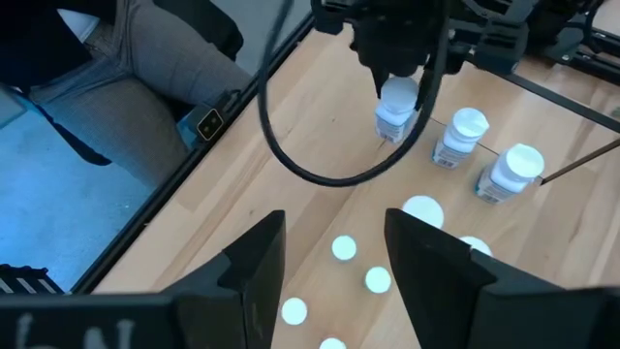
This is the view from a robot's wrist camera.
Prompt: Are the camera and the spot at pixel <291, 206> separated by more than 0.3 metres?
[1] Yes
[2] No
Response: 1

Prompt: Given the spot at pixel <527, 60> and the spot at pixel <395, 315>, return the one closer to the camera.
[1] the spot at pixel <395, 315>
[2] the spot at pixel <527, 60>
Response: 1

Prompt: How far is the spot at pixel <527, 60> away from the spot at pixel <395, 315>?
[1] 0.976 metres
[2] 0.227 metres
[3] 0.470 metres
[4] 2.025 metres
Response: 3

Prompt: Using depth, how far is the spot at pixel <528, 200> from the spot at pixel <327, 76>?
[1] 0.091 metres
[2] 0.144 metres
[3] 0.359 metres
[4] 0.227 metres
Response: 3

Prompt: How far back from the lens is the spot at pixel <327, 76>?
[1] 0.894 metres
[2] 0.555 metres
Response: 2

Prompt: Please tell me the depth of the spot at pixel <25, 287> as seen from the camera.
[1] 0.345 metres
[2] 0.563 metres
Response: 2

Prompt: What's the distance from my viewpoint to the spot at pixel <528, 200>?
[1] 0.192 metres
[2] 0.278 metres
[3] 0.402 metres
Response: 3

